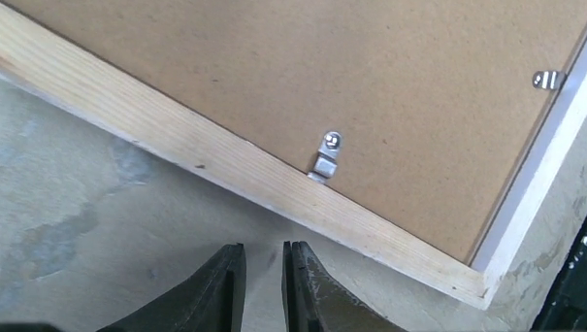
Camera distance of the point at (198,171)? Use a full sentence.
The point at (198,171) has a depth from the camera of 12.1 centimeters.
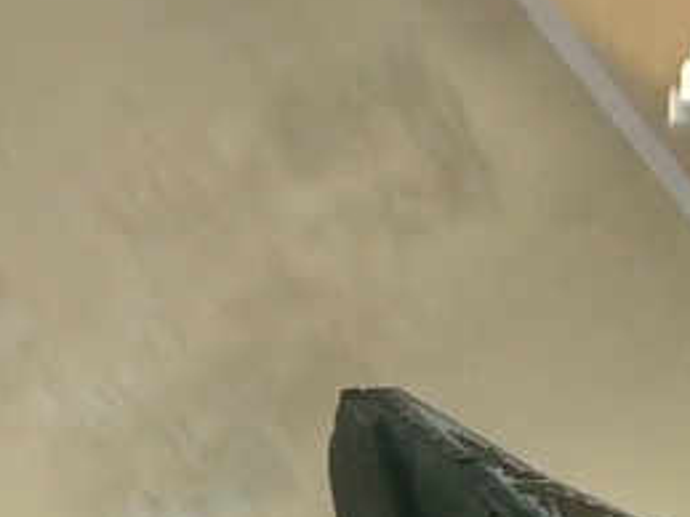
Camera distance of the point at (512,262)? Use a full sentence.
The point at (512,262) has a depth from the camera of 44.8 centimeters.
